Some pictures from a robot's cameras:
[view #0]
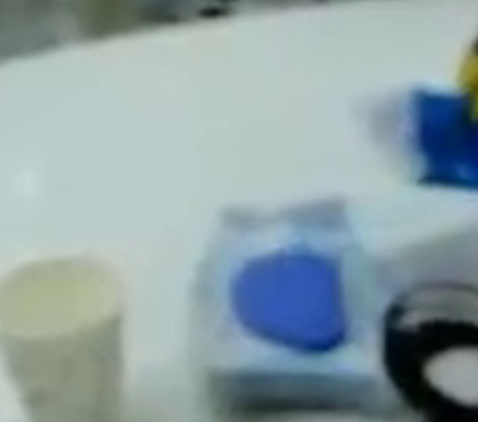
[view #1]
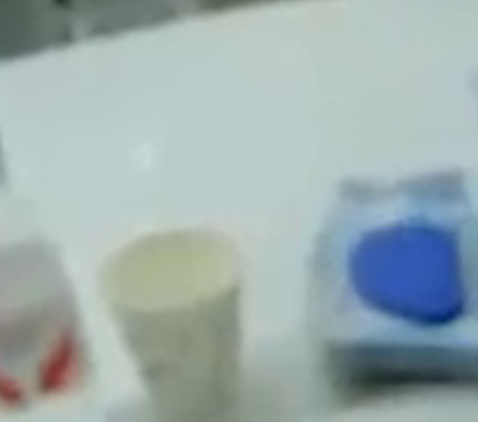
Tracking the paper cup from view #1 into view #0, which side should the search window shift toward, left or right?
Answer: left
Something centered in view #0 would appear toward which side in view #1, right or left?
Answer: right
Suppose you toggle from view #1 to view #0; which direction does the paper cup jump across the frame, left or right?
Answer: left
